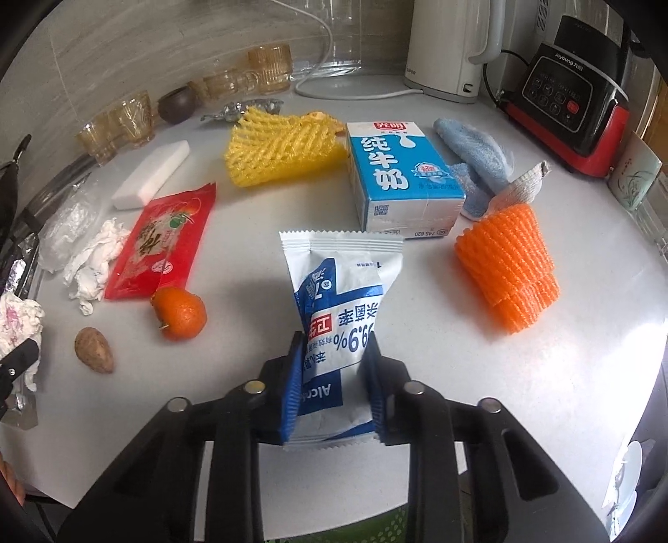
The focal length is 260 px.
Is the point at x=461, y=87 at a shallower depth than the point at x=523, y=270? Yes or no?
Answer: No.
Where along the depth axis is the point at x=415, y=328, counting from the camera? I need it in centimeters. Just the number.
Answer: 14.0
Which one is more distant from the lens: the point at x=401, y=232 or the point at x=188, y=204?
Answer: point at x=188, y=204
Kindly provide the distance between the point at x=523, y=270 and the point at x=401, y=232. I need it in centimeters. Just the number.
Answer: 8.4
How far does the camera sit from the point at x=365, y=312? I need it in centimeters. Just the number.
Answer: 10.1
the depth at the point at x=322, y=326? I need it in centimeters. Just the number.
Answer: 10.0
